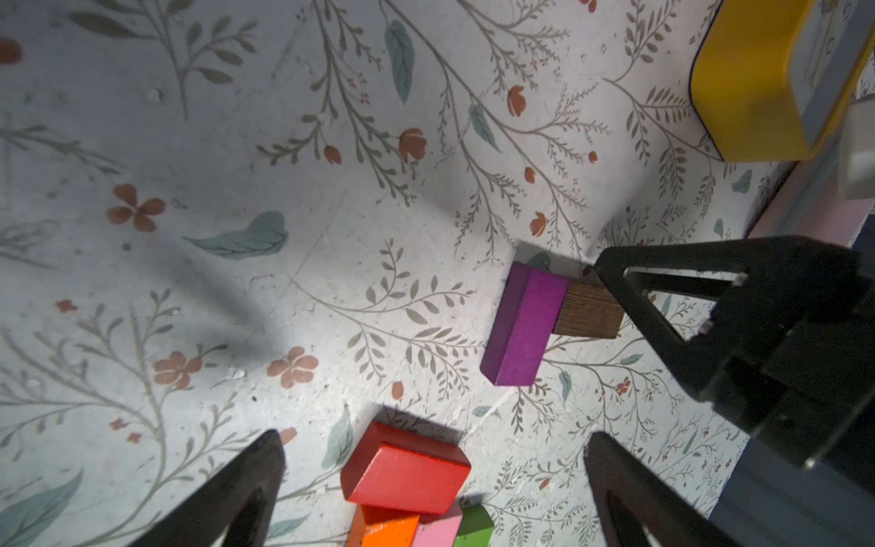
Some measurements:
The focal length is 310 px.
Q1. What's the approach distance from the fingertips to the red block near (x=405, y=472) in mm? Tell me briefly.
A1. 25 millimetres.

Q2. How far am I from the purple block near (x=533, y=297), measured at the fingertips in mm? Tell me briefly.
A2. It measures 82 millimetres.

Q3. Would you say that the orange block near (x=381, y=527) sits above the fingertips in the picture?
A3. No.

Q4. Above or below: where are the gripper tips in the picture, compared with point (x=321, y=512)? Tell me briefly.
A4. In the picture, the gripper tips are above point (x=321, y=512).

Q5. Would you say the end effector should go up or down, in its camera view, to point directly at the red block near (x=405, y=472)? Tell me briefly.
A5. The gripper should go down.

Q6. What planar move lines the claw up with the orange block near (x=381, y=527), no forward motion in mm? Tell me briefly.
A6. Move 26 millimetres to the left and 76 millimetres down.

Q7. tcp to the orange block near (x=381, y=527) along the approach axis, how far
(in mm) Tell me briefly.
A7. About 16 millimetres along the axis.

